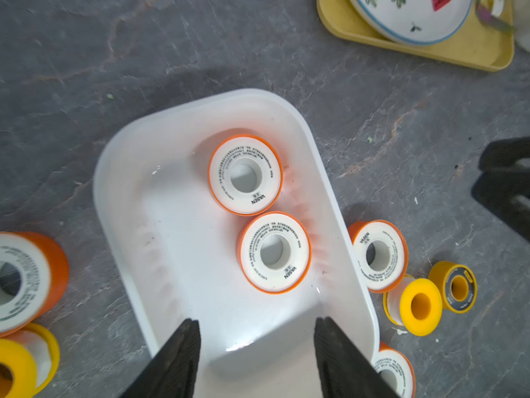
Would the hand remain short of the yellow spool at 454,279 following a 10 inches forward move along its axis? No.
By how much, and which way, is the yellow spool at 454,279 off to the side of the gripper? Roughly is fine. 10 inches to the right.
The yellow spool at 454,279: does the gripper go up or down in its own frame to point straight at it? Down.
